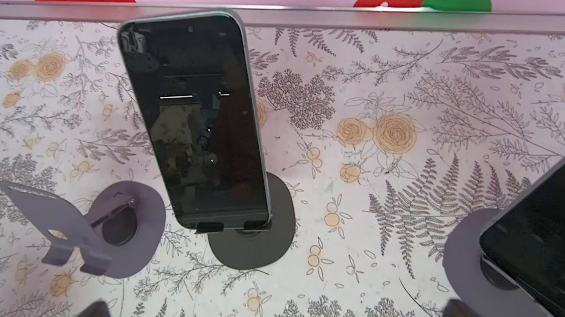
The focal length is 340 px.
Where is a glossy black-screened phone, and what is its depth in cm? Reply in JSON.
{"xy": [183, 54], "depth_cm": 18.6}
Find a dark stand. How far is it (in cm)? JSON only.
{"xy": [240, 249], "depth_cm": 30.3}
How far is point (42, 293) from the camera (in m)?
0.314
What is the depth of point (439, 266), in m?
0.278
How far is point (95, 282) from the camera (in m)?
0.311
